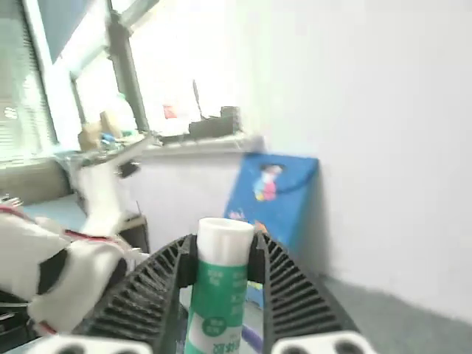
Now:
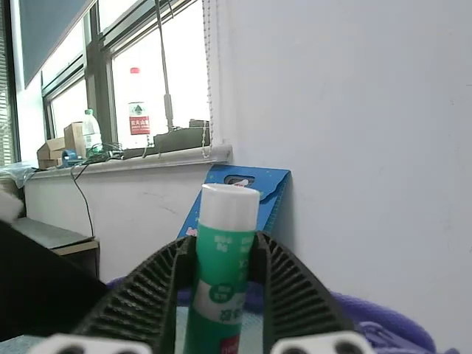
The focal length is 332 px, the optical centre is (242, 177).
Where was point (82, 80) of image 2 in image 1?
[108, 60]
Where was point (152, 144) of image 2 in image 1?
[187, 131]
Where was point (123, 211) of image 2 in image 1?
[165, 191]
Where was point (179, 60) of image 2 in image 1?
[203, 45]
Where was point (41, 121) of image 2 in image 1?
[73, 103]
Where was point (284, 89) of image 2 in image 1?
[309, 85]
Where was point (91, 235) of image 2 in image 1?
[138, 212]
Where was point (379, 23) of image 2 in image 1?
[397, 26]
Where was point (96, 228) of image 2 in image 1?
[142, 206]
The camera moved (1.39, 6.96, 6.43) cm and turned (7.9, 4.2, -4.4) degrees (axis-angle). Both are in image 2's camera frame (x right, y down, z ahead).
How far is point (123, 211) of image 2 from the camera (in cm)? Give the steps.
Same point in image 1: (165, 191)
Lens distortion: small
Corrected for the turn = (165, 191) rotated by (-7.9, -4.2, 4.4) degrees = (135, 231)
Shift in y = 231 - 211 = 20 px
Pixels from centre = 231 - 177 = 54 px
Depth = (focal length * move down - pixels from centre * move ahead) / shift = (332 * 6.96 - 54 * 6.43) / 20 = (2310.72 - 347.22) / 20 = 1963.5 / 20 = 98.2 cm
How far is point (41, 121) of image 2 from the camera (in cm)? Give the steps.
Same point in image 1: (73, 103)
Lens distortion: small
Corrected for the turn = (73, 103) rotated by (-7.9, -4.2, 4.4) degrees = (50, 134)
Shift in y = 134 - 121 = 13 px
Pixels from centre = 134 - 177 = -43 px
Depth = (focal length * move down - pixels from centre * move ahead) / shift = (332 * 6.96 - (-43) * 6.43) / 13 = (2310.72 - (-276.49)) / 13 = 2587.21 / 13 = 199.0 cm
